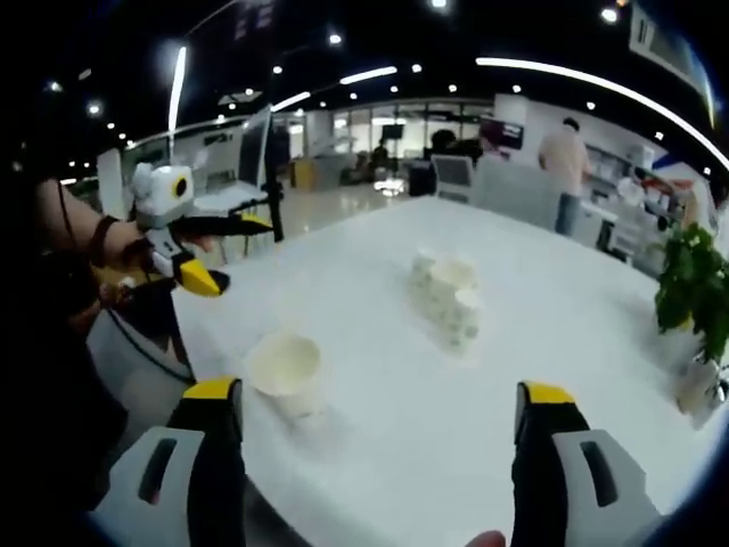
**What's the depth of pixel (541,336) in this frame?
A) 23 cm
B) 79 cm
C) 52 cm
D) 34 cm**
D)

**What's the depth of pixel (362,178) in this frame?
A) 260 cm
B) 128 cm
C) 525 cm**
C)

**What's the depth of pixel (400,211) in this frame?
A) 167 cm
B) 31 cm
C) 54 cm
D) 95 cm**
D)

